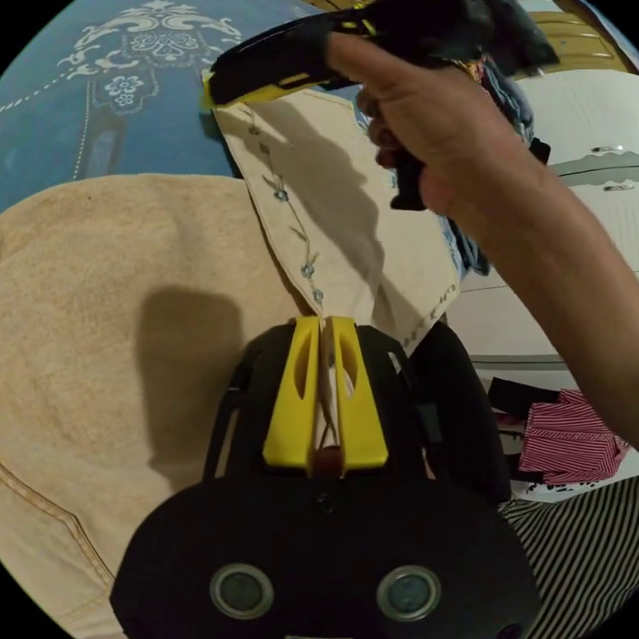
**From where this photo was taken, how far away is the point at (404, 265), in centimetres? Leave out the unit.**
35.0

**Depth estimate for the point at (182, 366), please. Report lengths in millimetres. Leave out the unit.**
142

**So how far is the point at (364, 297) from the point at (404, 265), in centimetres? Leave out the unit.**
12.6

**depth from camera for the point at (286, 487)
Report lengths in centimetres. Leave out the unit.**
4.9

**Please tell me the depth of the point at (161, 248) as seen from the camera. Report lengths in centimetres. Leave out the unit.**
13.8

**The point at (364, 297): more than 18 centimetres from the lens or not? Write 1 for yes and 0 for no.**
1

